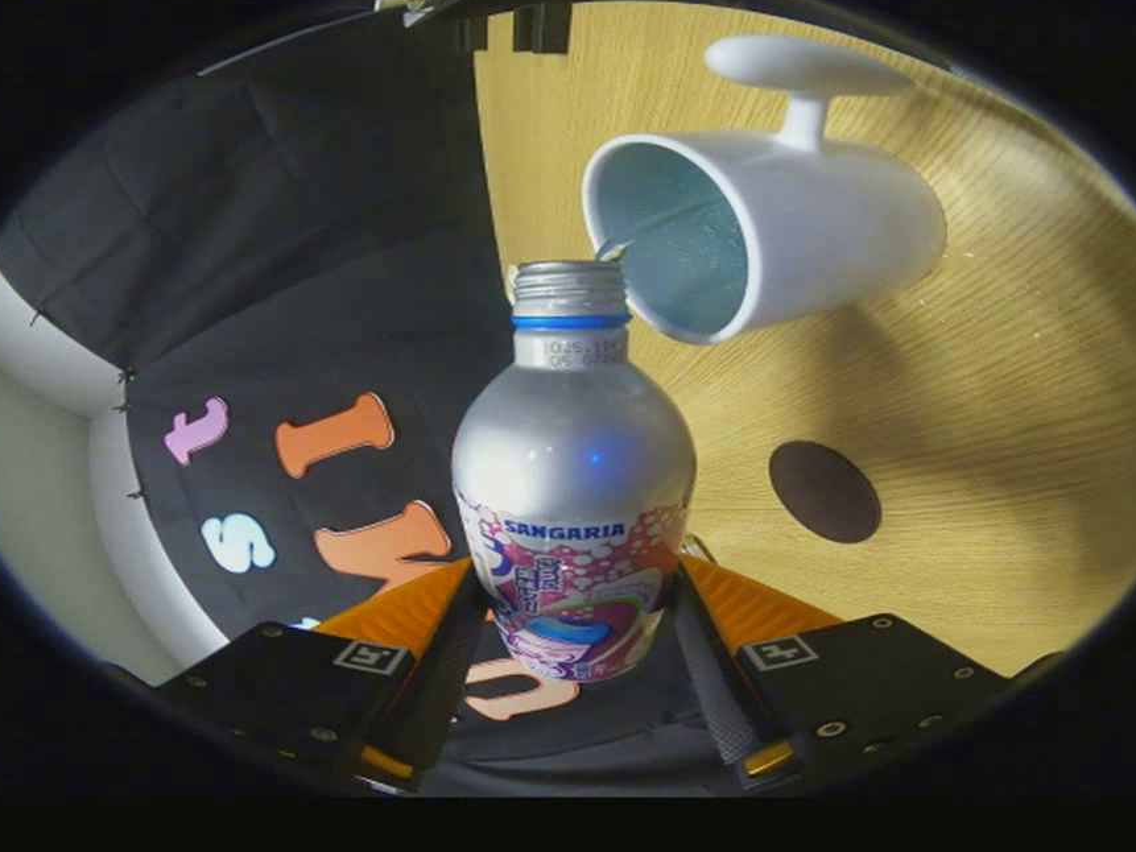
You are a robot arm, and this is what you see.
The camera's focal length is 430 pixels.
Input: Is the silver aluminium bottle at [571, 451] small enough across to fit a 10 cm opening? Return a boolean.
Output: true
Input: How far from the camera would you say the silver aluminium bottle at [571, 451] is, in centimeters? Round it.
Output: 9 cm
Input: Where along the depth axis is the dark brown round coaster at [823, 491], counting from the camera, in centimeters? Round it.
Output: 20 cm
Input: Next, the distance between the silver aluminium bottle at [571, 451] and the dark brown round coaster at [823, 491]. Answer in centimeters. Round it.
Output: 19 cm
